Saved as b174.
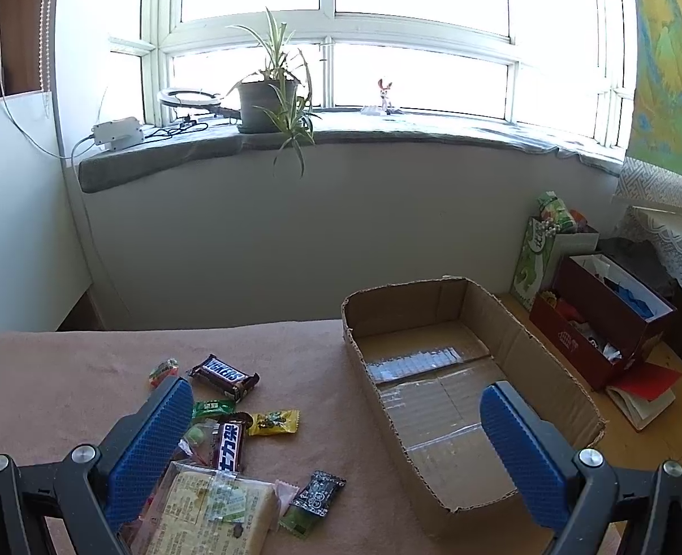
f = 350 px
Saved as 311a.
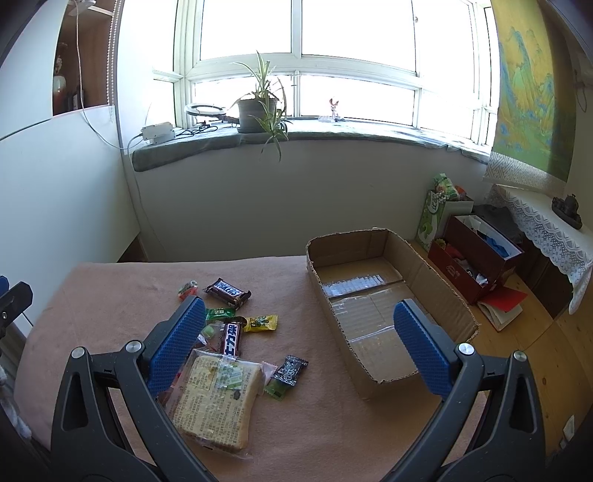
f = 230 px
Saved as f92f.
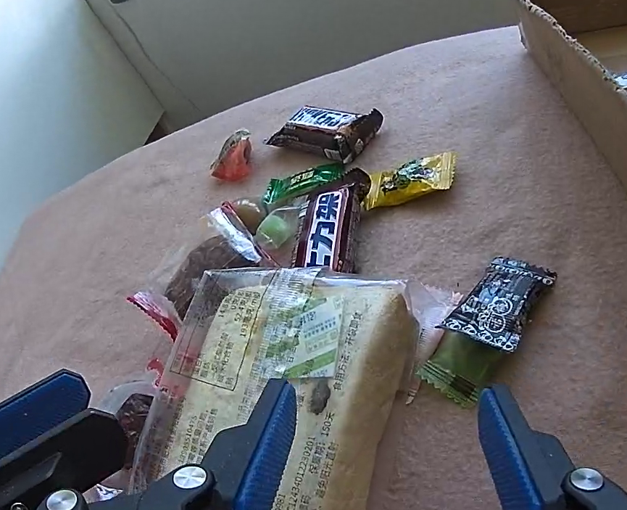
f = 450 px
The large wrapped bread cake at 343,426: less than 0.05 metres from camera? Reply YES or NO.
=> NO.
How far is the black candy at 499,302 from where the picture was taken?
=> Approximately 0.144 metres.
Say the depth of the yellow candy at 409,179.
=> Approximately 0.209 metres.
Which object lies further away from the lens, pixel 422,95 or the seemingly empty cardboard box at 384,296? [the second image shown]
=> Pixel 422,95.
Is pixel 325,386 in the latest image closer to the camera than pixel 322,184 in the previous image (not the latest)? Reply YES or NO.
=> YES.
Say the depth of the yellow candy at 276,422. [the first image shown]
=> Approximately 0.296 metres.
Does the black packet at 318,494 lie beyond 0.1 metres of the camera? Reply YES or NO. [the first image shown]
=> YES.
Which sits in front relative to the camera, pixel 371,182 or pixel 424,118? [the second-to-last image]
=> Pixel 371,182.
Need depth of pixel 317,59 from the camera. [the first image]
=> Approximately 1.215 metres.
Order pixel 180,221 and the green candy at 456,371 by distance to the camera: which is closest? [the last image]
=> The green candy at 456,371.
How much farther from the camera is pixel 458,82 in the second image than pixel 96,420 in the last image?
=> 1.065 metres.
